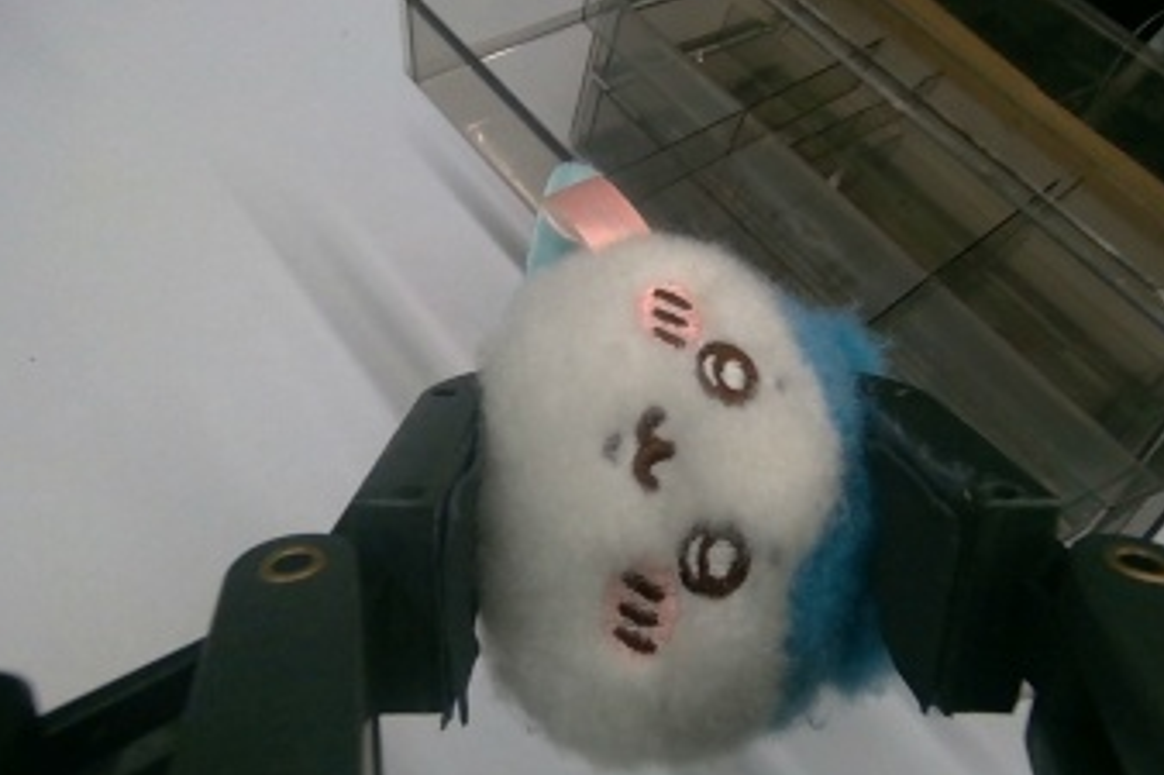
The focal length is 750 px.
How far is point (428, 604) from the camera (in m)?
0.07
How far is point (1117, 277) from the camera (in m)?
0.18
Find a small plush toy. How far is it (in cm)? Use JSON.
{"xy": [680, 525], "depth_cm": 6.6}
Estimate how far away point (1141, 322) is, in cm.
18.5
